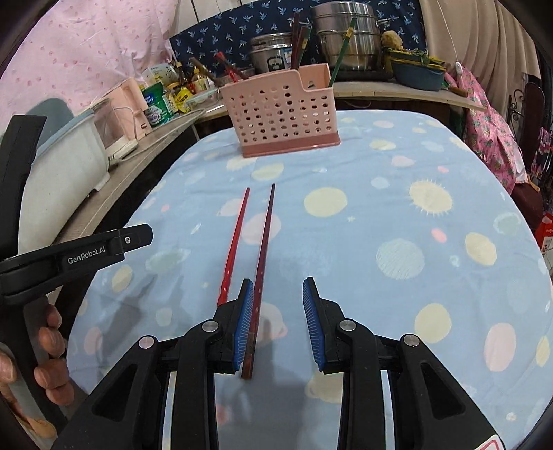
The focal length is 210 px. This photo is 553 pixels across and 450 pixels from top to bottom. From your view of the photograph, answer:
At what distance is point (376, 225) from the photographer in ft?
0.69

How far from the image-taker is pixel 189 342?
0.215 ft

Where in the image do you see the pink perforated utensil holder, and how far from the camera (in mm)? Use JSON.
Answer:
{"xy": [280, 110], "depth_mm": 311}

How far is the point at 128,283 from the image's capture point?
0.24m

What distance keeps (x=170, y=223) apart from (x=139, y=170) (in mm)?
202

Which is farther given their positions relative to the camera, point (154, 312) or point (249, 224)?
point (249, 224)

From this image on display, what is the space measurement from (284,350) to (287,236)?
4.61 inches

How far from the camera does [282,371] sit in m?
0.14

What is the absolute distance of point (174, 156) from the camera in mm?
574

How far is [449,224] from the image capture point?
181 millimetres

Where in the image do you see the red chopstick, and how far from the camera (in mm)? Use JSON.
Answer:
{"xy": [233, 242], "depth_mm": 238}

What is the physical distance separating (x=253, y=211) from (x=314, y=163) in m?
0.12

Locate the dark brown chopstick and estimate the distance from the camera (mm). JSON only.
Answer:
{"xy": [263, 242], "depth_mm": 229}

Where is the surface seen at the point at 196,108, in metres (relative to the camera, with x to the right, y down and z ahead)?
(-0.337, -0.516, 0.735)

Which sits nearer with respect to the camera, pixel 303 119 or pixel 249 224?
pixel 249 224

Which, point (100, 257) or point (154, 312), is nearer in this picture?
point (100, 257)

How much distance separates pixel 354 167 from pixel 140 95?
0.73m

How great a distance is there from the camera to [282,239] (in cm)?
22.7

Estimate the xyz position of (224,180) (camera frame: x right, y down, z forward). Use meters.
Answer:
(-0.090, -0.088, 0.346)

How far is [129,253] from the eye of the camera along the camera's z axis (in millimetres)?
278
